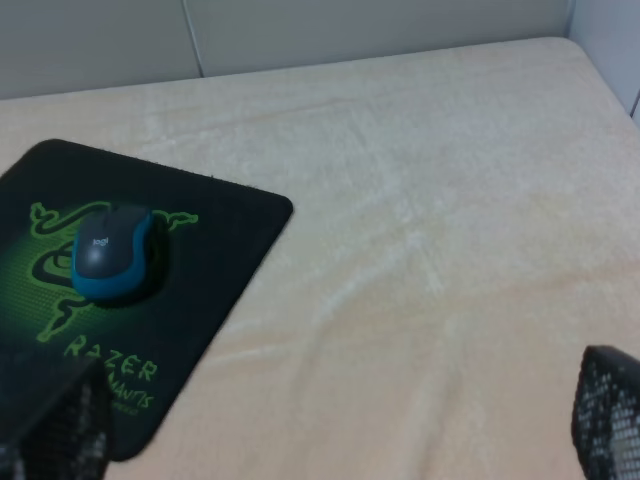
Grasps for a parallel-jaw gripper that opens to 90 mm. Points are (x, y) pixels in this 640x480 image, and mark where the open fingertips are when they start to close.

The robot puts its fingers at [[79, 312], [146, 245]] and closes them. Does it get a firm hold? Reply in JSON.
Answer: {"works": false, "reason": "finger_hits_object"}

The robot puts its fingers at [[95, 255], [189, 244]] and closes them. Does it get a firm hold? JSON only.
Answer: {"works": false, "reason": "finger_hits_object"}

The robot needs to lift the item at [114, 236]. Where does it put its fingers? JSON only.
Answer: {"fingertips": [[66, 280], [169, 236]]}

